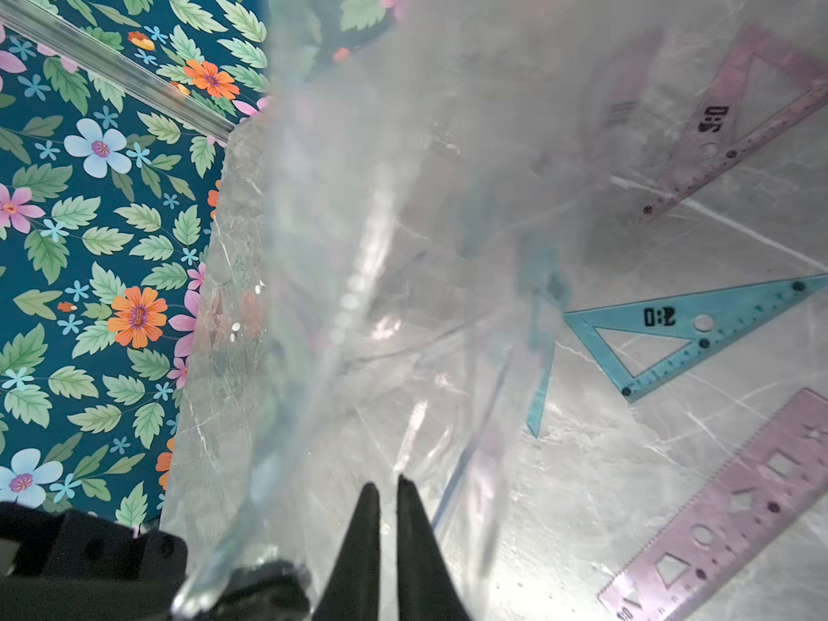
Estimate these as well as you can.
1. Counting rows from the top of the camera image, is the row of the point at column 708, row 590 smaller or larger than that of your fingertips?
Larger.
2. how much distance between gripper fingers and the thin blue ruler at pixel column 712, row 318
Around 0.228 m.
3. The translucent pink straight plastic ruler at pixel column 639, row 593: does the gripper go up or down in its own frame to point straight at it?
Down.
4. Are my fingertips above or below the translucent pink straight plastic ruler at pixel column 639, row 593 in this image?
Above.
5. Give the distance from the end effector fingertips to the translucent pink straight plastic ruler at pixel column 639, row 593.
Around 0.217 m.
